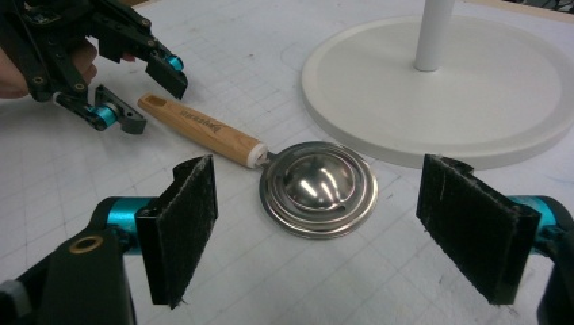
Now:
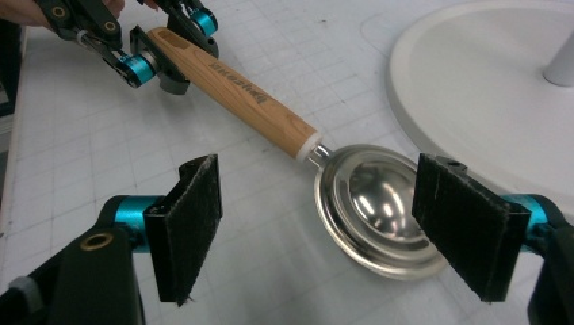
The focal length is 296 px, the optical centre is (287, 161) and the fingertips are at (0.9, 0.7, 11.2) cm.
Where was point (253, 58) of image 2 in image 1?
[194, 92]
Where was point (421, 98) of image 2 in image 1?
[327, 97]
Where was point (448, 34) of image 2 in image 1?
[346, 48]
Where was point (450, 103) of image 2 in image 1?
[349, 98]
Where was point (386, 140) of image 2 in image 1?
[304, 133]
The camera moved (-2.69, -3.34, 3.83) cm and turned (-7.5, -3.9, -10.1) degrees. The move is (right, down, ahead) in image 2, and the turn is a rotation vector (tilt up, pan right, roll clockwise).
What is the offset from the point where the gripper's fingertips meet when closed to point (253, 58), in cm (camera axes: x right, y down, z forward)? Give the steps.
In image 1: (194, 92)
Lens distortion: small
With the camera's turn undone = (194, 92) rotated by (7.5, 3.9, 10.1) degrees = (229, 37)
Disparity in x = 229 - 253 = -24 px
Pixels from centre = 229 - 287 = -58 px
Depth = (focal length * move right - pixels from centre * move ahead) / disparity = (296 * (-2.69) - (-58) * 3.83) / (-24) = (-796.24 - (-222.14)) / (-24) = -574.1 / (-24) = 23.9 cm
Right of the camera = (x - centre x) * depth / focal length = (253 - 287) * 23.9 / 296 = -2.7 cm
Down from the camera = (y - centre y) * depth / focal length = (58 - 161) * 23.9 / 296 = -8.3 cm
From the fingertips = (right, down, depth) - fingertips = (-2.7, -8.3, 23.9) - (0.9, 0.7, 11.2) = (-3.6, -9.0, 12.7) cm
Would the fingertips close on that exact spot? no
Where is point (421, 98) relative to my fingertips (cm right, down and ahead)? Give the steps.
In image 1: (327, 97)
Lens distortion: small
With the camera's turn undone = (327, 97) rotated by (7.5, 3.9, 10.1) degrees = (364, 64)
Disparity in x = 364 - 421 = -57 px
Pixels from centre = 364 - 287 = 77 px
Depth = (focal length * move right - pixels from centre * move ahead) / disparity = (296 * (-2.69) - 77 * 3.83) / (-57) = (-796.24 - 294.91) / (-57) = -1091.15 / (-57) = 19.1 cm
Right of the camera = (x - centre x) * depth / focal length = (421 - 287) * 19.1 / 296 = 8.6 cm
Down from the camera = (y - centre y) * depth / focal length = (98 - 161) * 19.1 / 296 = -4.1 cm
From the fingertips = (right, down, depth) - fingertips = (8.6, -4.1, 19.1) - (0.9, 0.7, 11.2) = (7.7, -4.8, 7.9) cm
Would the fingertips close on that exact spot? no
